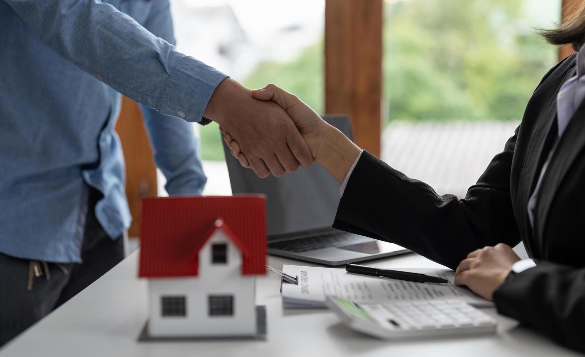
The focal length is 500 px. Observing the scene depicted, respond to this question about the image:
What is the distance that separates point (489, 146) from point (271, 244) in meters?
1.89

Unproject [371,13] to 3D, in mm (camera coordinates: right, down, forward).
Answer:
(377, -782, 2352)

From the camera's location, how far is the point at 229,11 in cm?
242

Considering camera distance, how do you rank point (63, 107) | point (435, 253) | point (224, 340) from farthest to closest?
point (63, 107), point (435, 253), point (224, 340)

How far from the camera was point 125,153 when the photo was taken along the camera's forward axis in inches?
93.0

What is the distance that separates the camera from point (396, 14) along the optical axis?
239 cm

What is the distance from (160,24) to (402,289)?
109 centimetres

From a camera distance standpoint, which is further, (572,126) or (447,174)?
(447,174)

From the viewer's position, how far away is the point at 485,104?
8.37ft

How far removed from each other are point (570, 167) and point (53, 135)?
3.45 feet

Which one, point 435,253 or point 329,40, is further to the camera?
point 329,40

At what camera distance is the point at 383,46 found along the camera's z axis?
7.84 ft

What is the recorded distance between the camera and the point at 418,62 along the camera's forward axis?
8.12ft

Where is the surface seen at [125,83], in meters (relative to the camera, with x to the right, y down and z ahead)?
(-0.34, -0.19, 1.01)

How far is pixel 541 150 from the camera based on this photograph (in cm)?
82

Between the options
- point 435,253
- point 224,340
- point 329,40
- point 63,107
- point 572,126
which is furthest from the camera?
point 329,40

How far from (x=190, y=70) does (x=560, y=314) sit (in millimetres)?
752

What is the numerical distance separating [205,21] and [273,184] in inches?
57.9

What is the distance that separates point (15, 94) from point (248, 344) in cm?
85

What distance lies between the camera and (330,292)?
0.75 meters

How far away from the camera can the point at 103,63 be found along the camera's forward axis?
1.01 metres

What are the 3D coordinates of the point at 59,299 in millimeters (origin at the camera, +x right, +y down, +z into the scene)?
(-568, 297, 1210)

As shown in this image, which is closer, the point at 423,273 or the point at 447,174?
the point at 423,273
